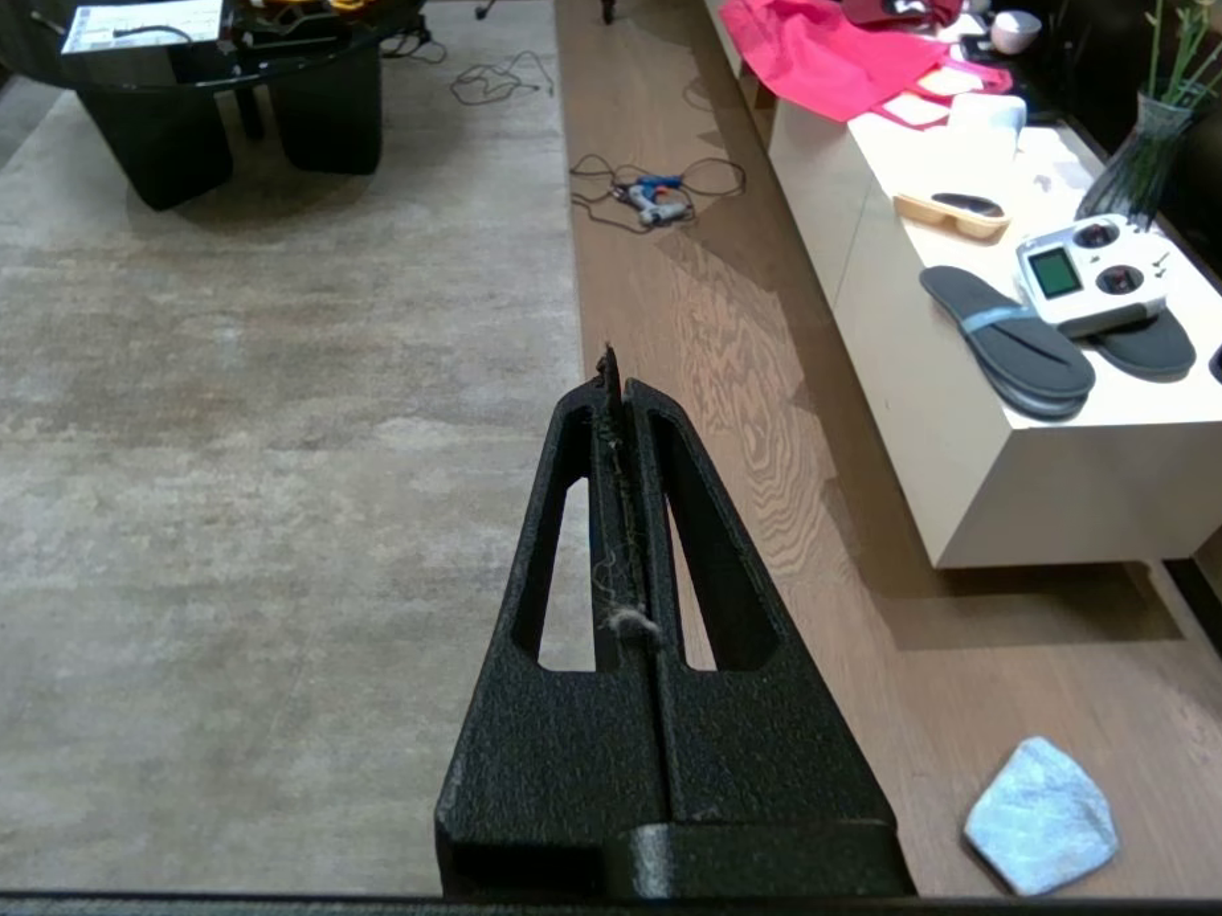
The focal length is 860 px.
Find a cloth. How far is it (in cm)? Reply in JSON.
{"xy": [1042, 818], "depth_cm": 102.7}
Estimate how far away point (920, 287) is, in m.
1.180
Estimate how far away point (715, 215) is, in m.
1.958
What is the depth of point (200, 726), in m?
1.159
